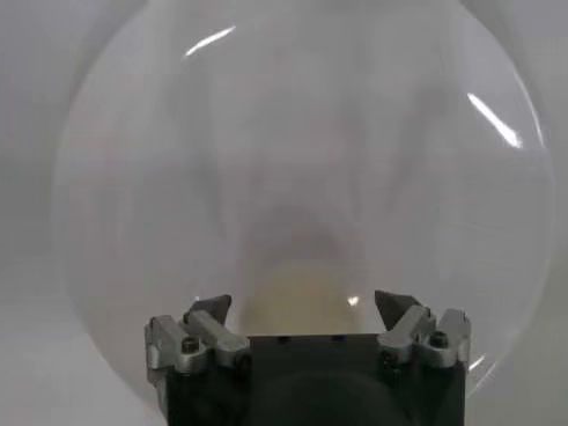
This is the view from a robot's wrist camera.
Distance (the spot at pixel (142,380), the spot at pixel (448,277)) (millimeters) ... 216
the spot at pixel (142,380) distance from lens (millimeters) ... 246
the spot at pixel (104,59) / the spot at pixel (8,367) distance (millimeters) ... 214
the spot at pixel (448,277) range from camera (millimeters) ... 262
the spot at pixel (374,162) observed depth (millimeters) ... 260
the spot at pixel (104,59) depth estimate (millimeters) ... 233
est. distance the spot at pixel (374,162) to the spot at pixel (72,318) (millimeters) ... 232
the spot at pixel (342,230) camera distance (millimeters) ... 261
